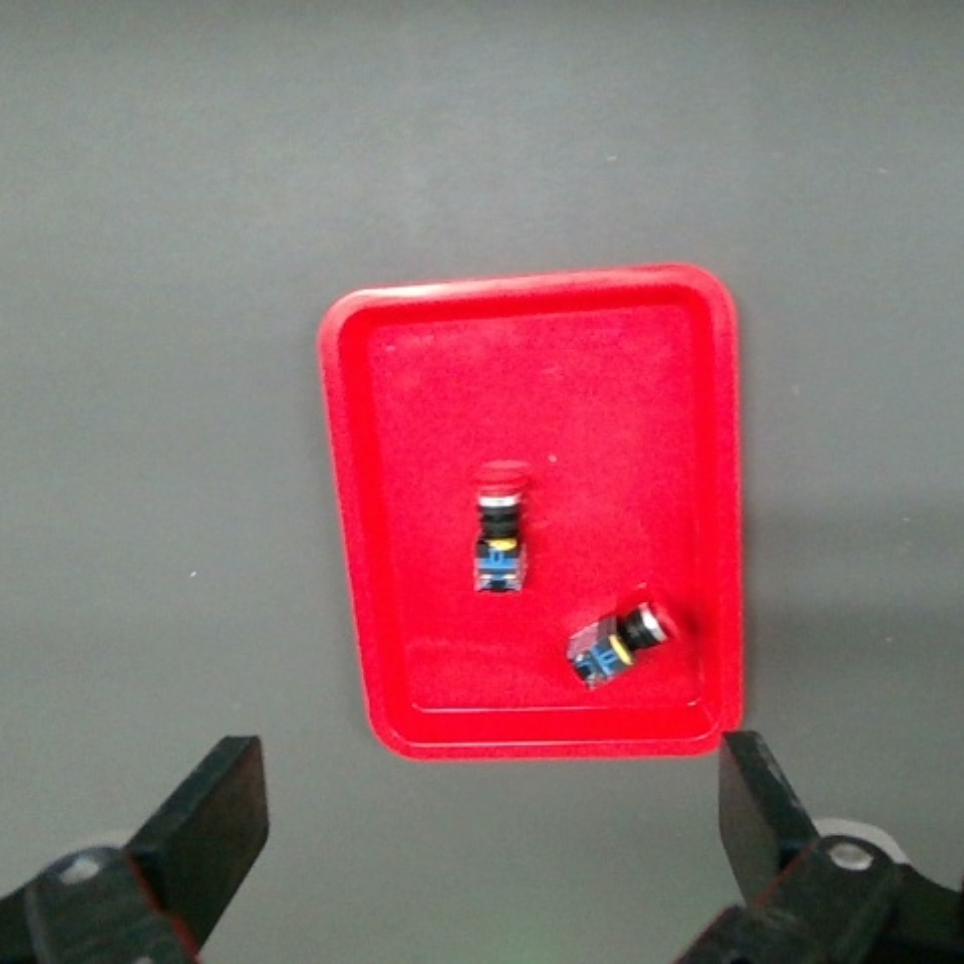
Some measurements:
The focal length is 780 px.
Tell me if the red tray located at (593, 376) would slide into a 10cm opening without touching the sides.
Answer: no
